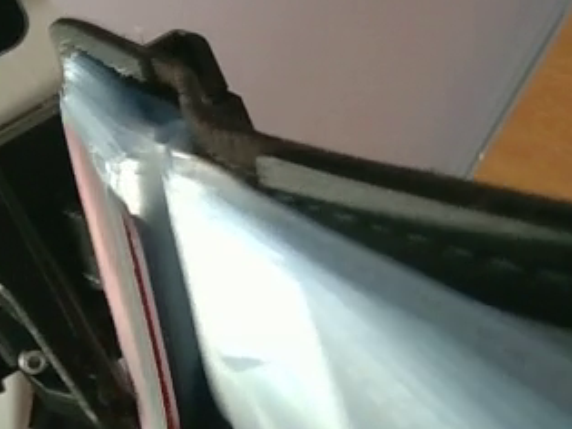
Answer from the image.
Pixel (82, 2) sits 69 centimeters from the camera.
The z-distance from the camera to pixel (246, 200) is 7 centimeters.
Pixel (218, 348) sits 9 centimeters from the camera.
